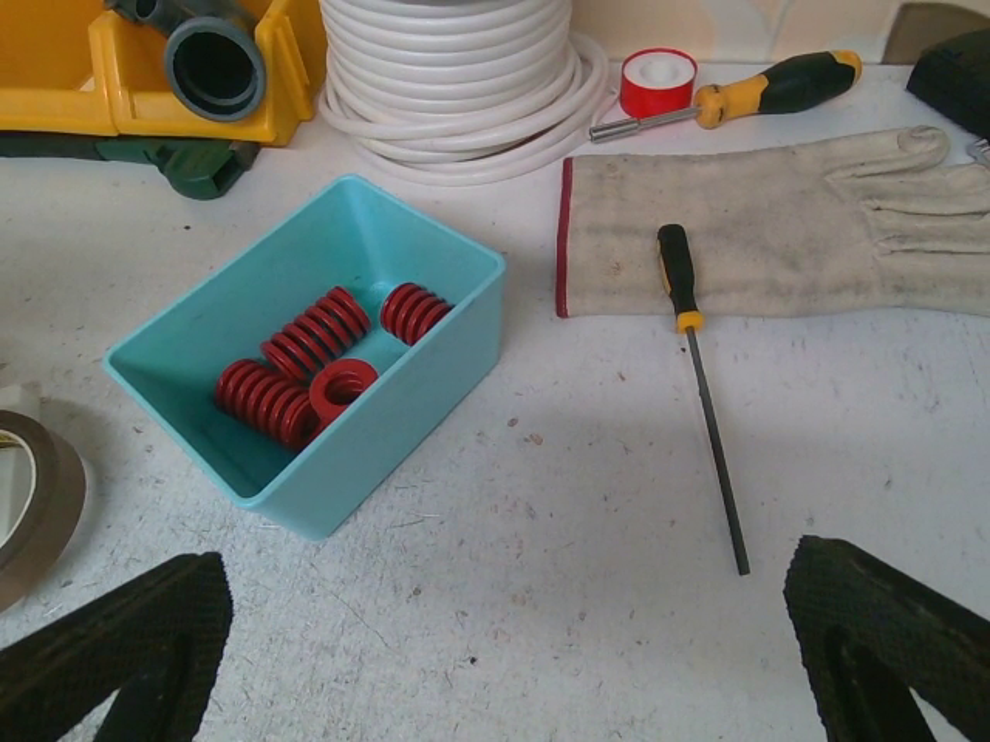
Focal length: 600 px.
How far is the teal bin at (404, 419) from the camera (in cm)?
28.0
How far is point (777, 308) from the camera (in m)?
0.30
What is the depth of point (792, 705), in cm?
22.0
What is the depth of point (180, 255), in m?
0.38
